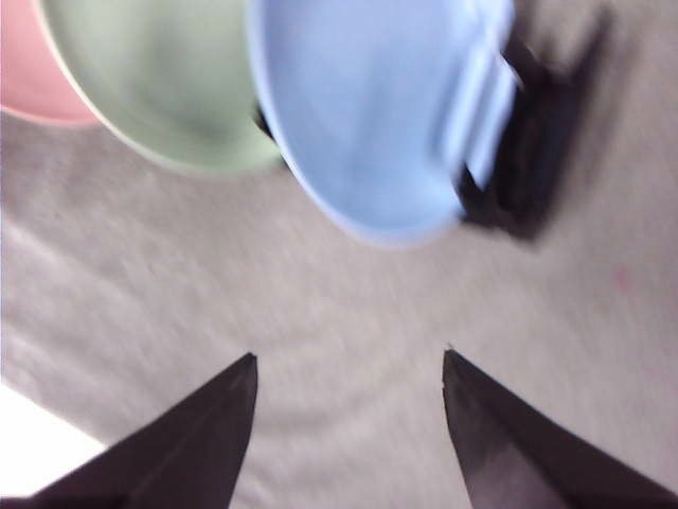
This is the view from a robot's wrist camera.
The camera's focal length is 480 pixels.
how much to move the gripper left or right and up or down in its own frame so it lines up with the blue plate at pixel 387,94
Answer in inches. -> To line the gripper up with the blue plate at pixel 387,94 in its own frame, it should move 0.9 inches right and 2.2 inches up.
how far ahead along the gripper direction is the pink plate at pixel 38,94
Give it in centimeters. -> The pink plate at pixel 38,94 is 27.2 centimeters ahead.
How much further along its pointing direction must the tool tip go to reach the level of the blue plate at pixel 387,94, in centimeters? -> Around 20.5 centimeters forward.
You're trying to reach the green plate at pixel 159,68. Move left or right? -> Left!
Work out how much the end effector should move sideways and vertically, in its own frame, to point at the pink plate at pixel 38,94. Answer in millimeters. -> It's 230 millimeters left and 53 millimeters up in the gripper's frame.
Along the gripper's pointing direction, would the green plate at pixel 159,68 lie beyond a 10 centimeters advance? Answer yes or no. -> Yes
